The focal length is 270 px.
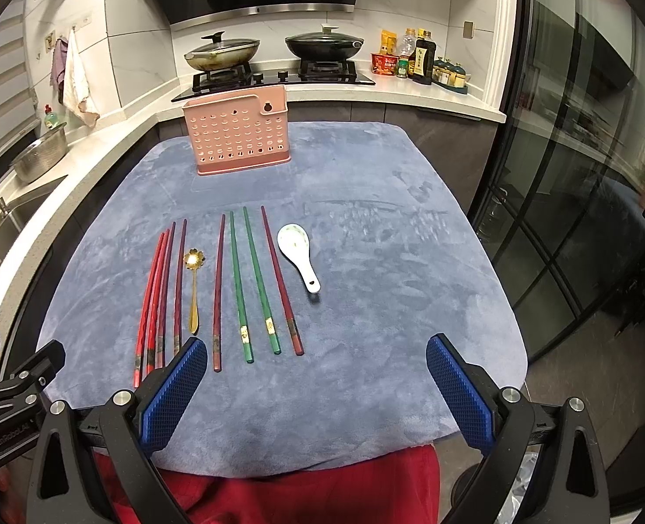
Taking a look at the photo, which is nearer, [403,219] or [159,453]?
[159,453]

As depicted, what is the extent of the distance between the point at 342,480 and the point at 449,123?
1089 mm

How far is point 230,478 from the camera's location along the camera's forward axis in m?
0.177

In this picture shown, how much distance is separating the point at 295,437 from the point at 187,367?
0.531 ft

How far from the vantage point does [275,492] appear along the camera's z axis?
0.173 metres

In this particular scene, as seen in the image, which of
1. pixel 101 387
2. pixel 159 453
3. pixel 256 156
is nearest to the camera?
pixel 159 453

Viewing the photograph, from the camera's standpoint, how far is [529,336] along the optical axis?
87.1cm

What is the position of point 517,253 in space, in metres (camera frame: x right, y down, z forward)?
(0.837, -0.037, 0.947)

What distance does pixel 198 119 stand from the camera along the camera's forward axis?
0.392 m

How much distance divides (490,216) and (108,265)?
141.5 cm

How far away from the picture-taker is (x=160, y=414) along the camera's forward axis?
65 millimetres

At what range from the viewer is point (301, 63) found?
0.939 m

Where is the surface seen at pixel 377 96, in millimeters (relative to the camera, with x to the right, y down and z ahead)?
(184, -551, 769)

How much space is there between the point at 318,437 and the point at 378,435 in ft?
0.176

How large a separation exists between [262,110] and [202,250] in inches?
10.45

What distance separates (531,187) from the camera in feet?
2.661

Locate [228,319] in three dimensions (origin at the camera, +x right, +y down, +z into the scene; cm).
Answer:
(-10.2, 6.3, 28.0)

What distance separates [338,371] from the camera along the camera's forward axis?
24.5cm

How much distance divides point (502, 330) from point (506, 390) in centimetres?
25.9

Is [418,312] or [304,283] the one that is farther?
[304,283]

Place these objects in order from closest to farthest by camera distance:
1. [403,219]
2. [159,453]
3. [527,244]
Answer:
[159,453]
[403,219]
[527,244]

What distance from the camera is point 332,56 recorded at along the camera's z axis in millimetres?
833

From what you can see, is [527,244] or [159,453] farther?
[527,244]
